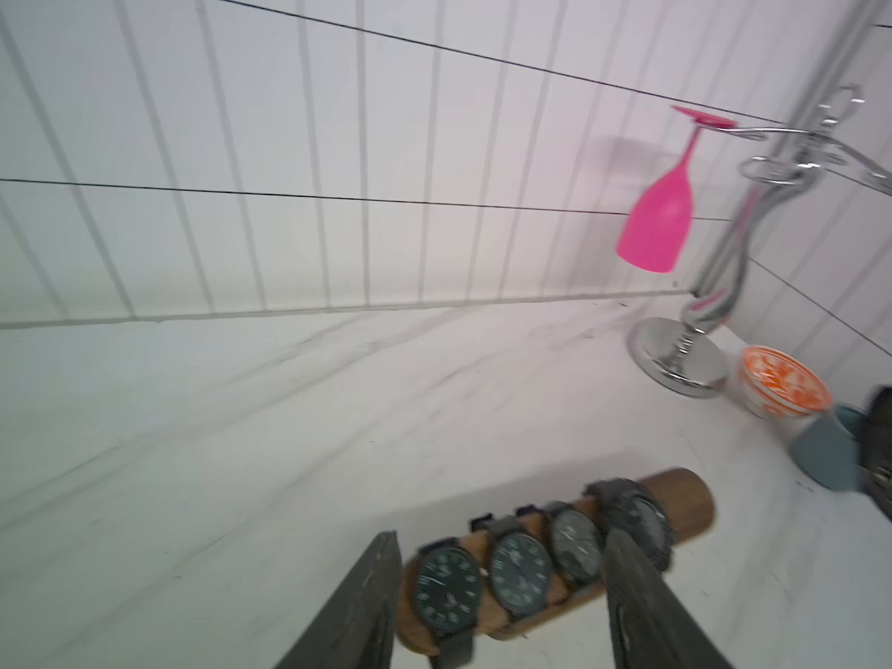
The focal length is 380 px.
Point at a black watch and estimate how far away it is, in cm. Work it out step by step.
Position in the image: (521, 570)
Endpoints: (488, 572), (547, 553)
Size in pixels = √((547 − 488)² + (572 − 553)²) = 62 px
Actual size ≈ 3.8 cm
Distance from the camera = focal length × actual size ÷ size in pixels = 380 × 3.8 ÷ 62 = 23.3 cm
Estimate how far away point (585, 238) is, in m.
0.605
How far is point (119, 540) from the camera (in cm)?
26.2
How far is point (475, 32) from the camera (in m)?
0.389
